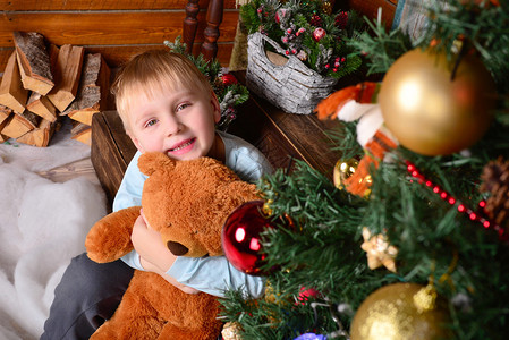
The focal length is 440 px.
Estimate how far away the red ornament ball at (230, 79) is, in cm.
149.3
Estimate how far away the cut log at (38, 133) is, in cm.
192.4
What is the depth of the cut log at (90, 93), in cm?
194.8
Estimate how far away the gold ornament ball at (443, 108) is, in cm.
36.7
